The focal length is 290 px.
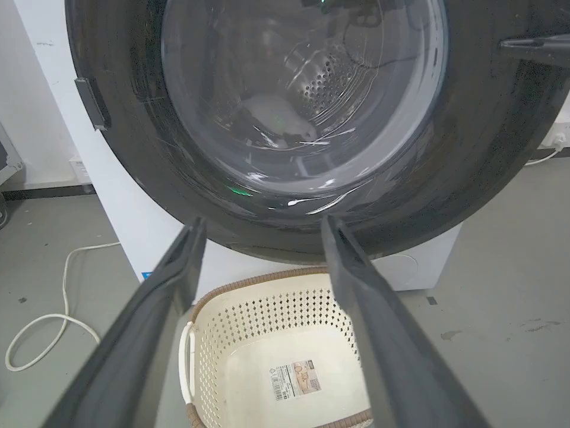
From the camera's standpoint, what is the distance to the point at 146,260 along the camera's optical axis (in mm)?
524

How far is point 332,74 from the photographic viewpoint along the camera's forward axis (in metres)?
0.393

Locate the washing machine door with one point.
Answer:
[483, 148]

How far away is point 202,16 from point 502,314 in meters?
0.758

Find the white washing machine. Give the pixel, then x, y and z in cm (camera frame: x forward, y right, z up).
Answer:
(127, 196), at (43.7, -24.7, 2.7)

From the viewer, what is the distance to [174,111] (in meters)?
0.373

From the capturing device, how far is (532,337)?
22.38 inches

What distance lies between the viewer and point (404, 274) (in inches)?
23.47

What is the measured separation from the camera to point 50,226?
0.912 metres

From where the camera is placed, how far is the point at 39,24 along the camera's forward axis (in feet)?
0.962

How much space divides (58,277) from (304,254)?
0.710 meters

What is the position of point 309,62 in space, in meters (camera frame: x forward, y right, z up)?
(0.386, 0.033, 0.204)

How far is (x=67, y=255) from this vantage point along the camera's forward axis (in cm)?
79.7

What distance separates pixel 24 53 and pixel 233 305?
0.966m

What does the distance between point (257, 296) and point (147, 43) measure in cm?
42.1

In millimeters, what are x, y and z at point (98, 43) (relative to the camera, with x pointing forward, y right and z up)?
(292, -202, 186)

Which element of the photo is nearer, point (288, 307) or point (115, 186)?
point (115, 186)

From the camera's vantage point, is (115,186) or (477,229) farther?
(477,229)

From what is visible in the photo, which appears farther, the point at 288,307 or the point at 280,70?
the point at 288,307
